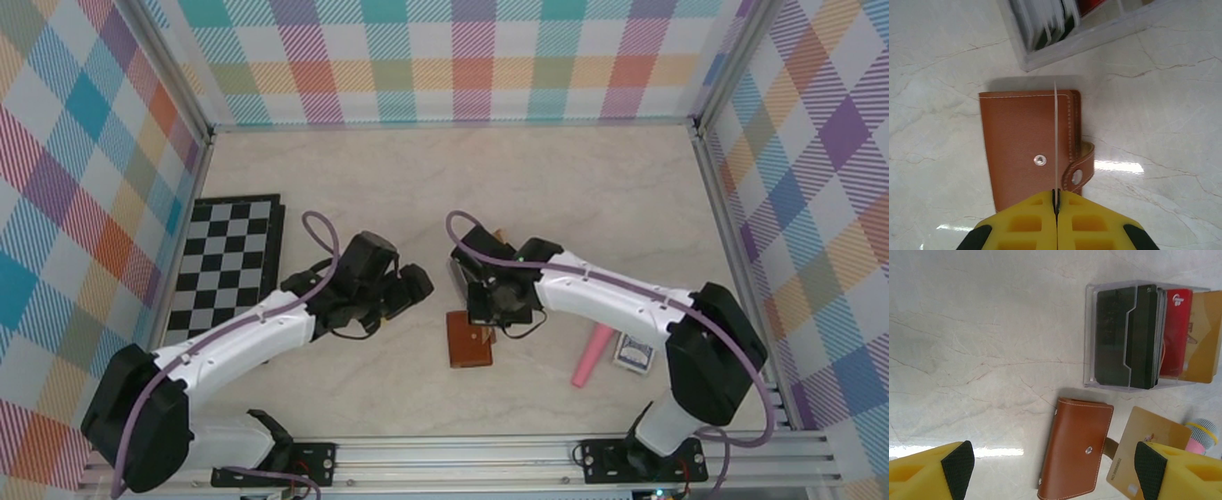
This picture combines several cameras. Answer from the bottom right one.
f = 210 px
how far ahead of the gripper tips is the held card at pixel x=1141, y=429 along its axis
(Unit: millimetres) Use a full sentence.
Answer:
For the fingertips to be even with the held card at pixel x=1141, y=429, the arm must advance 84 mm.
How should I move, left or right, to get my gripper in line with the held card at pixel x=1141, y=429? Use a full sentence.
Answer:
Compared with the jaws, the held card at pixel x=1141, y=429 is off to the right.
